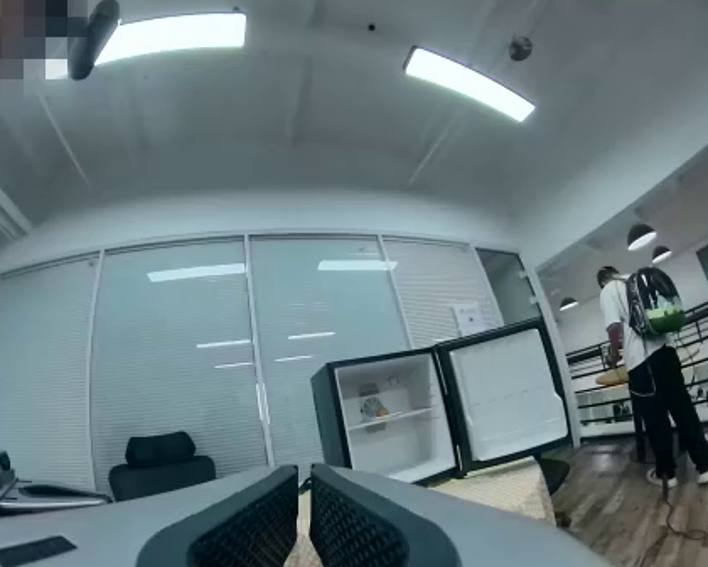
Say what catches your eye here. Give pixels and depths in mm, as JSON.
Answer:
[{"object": "small white notice", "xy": [467, 318], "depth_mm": 2239}]

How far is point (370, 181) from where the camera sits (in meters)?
2.68

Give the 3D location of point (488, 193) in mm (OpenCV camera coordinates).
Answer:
(1841, -1272, 3472)

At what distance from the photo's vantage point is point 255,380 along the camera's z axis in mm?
1355

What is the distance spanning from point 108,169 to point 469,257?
12.130 feet

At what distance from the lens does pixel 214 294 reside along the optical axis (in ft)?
5.04

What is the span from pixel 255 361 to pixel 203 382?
0.34 metres

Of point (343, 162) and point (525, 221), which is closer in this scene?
point (343, 162)

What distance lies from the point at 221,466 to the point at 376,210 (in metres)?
2.41

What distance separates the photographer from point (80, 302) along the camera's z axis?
1154 millimetres

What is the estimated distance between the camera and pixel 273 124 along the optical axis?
236.0cm

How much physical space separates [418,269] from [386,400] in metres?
1.50

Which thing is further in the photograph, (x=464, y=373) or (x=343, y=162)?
(x=343, y=162)

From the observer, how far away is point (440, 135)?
2392 mm

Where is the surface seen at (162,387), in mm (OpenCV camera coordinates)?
(-1100, 564, 1125)

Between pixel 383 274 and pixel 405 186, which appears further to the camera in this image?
pixel 405 186

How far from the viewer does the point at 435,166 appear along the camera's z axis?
3101mm

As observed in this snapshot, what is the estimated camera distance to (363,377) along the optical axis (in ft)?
3.35
